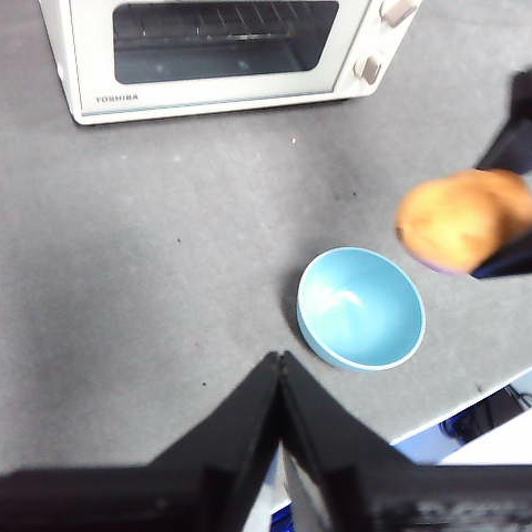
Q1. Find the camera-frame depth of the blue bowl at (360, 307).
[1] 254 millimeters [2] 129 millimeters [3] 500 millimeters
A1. 3

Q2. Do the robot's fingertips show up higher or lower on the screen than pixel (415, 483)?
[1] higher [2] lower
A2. 1

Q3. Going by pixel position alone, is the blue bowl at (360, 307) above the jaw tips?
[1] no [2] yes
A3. 2

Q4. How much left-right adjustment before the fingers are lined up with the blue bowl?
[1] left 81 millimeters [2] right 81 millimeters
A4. 2

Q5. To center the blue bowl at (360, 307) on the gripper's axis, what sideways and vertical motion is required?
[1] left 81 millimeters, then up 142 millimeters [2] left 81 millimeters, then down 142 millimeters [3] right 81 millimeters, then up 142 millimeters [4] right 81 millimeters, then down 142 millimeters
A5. 4

